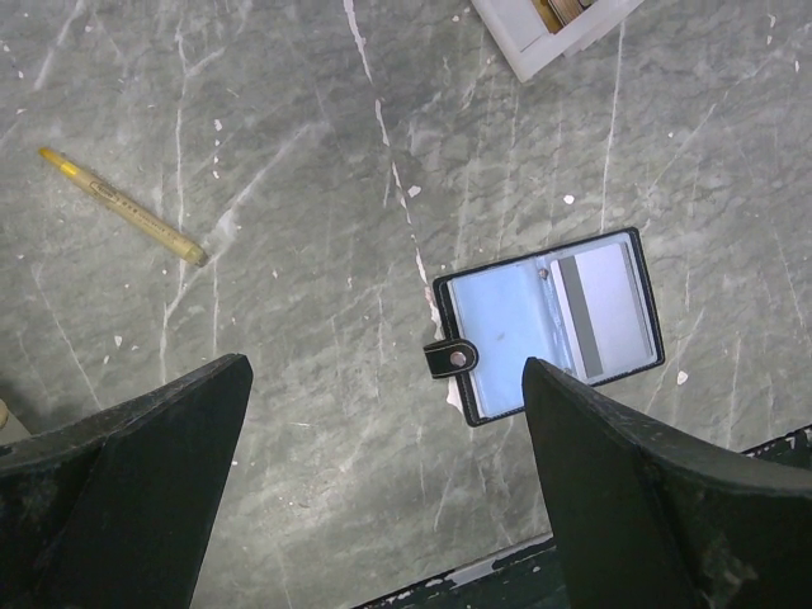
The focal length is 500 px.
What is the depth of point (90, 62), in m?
0.292
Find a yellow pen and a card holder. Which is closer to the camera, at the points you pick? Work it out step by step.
Yellow pen: pixel (119, 203), depth ~ 28.8 cm
Card holder: pixel (571, 305), depth ~ 34.3 cm
Comparison: 28.8 < 34.3
Answer: yellow pen
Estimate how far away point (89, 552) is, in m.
0.075
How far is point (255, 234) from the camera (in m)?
0.311
